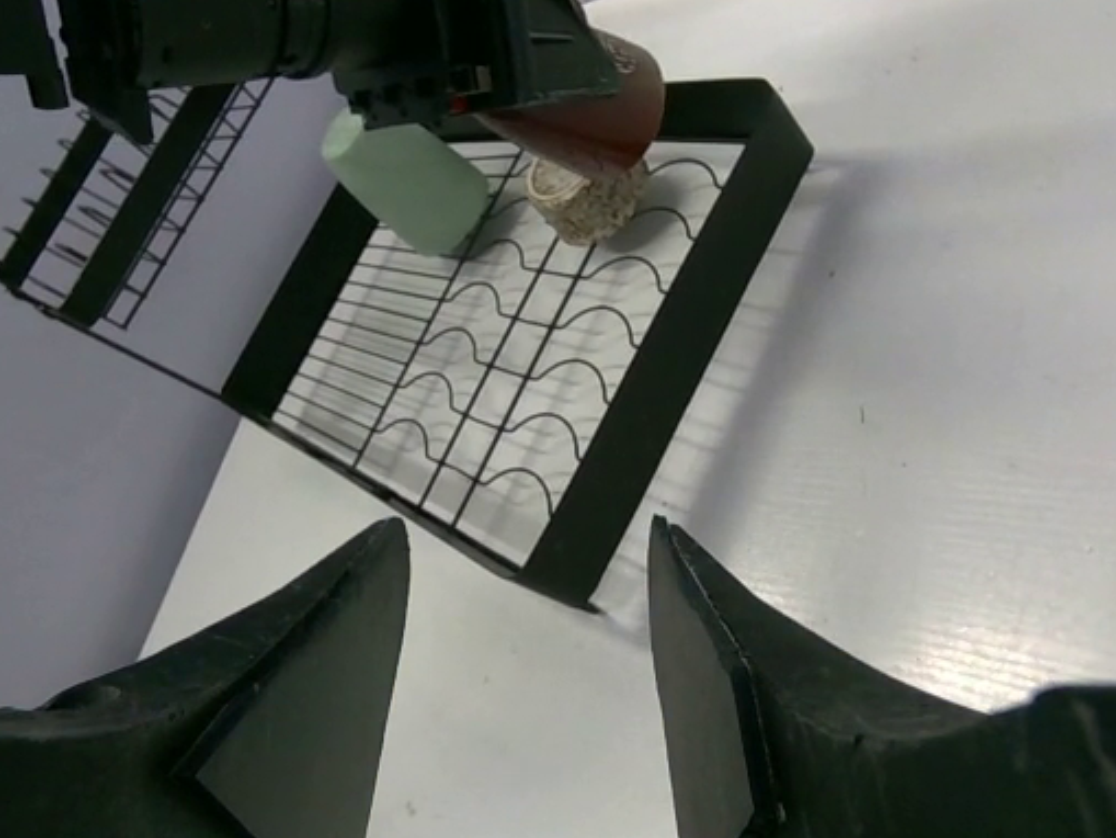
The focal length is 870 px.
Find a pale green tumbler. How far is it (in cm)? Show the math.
Location: (422, 189)
Edge pixels: (341, 116), (470, 231)
Size in the image = √((470 - 341)² + (231 - 116)²) = 173 px
Real size ≈ 11.8 cm
Depth = focal length × real size / size in the image = 870 × 11.8 / 173 = 59.3 cm
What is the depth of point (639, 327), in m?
0.498
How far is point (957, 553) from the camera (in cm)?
35.2
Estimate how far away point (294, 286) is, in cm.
72.0
